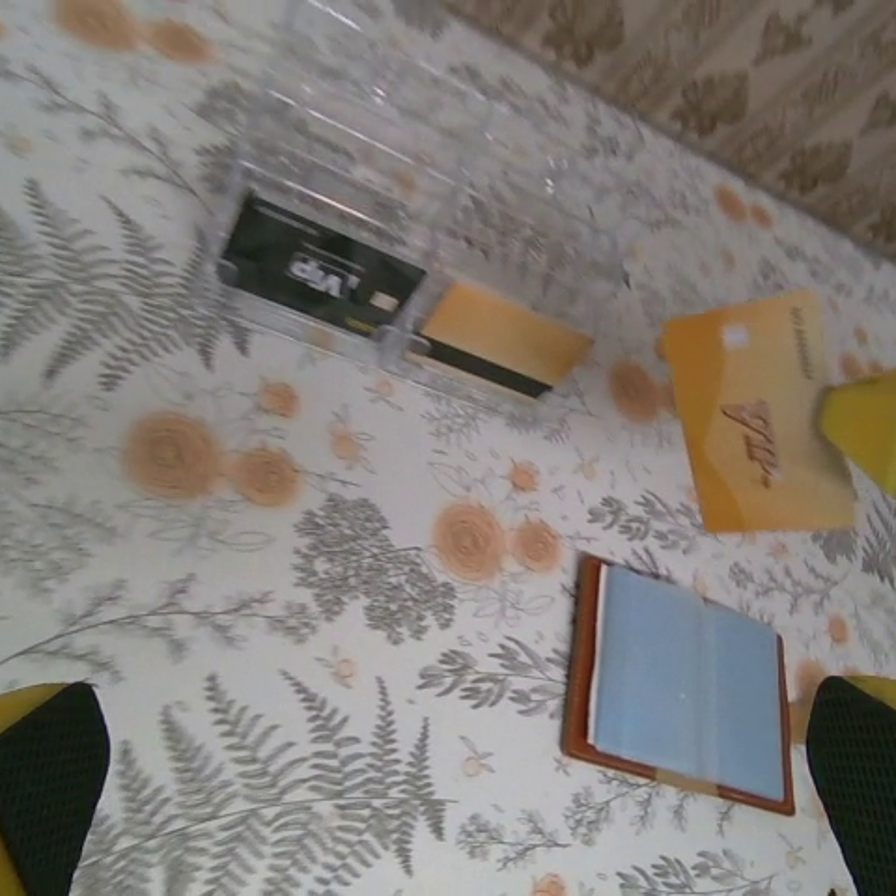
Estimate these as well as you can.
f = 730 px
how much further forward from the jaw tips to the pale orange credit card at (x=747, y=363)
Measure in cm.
around 16.9 centimeters

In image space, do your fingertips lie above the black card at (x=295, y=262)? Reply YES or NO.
NO

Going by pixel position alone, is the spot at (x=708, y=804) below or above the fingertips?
below

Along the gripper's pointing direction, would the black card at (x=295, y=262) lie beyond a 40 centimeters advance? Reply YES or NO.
NO

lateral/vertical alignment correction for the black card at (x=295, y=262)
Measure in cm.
7.0 centimeters to the left and 0.3 centimeters up

